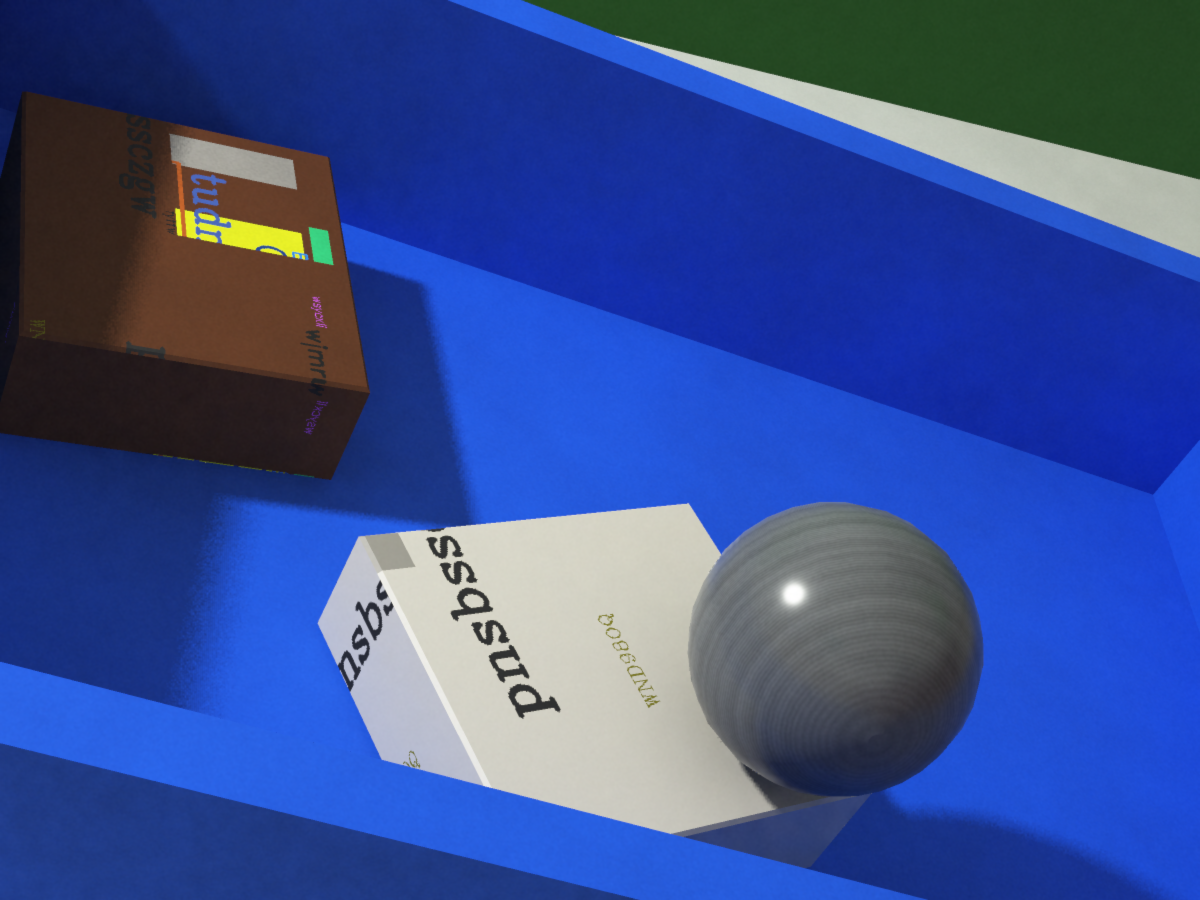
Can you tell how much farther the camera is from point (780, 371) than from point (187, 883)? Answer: 253 millimeters
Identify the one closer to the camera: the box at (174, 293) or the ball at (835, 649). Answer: The ball
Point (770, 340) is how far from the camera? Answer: 521 millimeters
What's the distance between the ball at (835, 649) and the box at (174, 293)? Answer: 165 millimeters
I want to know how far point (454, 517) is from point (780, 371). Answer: 135 millimeters
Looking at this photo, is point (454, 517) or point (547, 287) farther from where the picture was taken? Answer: Point (547, 287)
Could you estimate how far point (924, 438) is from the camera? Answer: 533 millimeters
